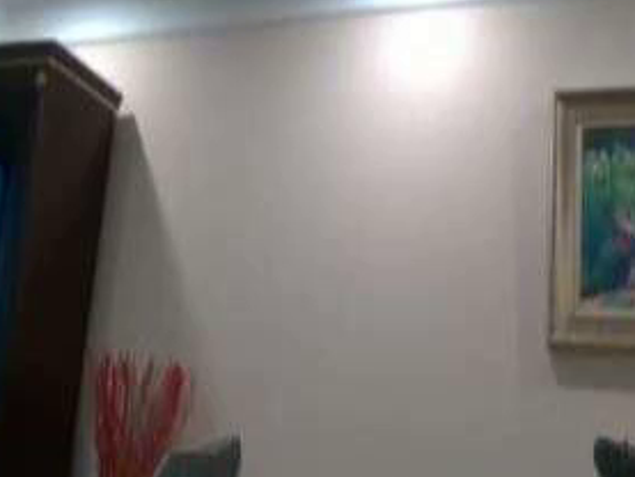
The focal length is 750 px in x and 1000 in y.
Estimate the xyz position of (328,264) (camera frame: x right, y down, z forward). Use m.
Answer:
(0.044, 0.067, 2.626)

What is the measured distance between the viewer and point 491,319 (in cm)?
237.1

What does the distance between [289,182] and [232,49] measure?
1.691ft

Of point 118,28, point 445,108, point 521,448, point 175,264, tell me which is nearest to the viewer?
point 521,448

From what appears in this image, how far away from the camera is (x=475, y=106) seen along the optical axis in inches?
99.68

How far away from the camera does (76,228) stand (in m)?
2.89

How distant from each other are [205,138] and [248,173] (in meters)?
0.23

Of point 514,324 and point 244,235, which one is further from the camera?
point 244,235

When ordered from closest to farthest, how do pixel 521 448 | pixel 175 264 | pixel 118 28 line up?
pixel 521 448
pixel 175 264
pixel 118 28

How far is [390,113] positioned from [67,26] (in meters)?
1.55

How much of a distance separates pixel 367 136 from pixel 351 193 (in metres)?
0.17

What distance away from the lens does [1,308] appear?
265.0 centimetres

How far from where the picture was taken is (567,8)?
8.100ft

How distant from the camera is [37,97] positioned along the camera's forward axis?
2.74 m

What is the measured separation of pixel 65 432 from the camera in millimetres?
2851

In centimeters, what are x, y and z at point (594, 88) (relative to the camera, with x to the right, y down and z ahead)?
(89.9, -36.7, 233.1)

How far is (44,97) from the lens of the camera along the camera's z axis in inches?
107.82

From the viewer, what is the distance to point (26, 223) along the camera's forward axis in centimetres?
267.8

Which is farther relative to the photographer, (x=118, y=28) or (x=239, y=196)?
(x=118, y=28)

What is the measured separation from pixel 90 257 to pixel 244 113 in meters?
0.73

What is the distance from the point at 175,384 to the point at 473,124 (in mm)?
1256

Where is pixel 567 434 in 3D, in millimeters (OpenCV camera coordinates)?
(761, 446, 2212)

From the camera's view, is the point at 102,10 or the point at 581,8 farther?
the point at 102,10
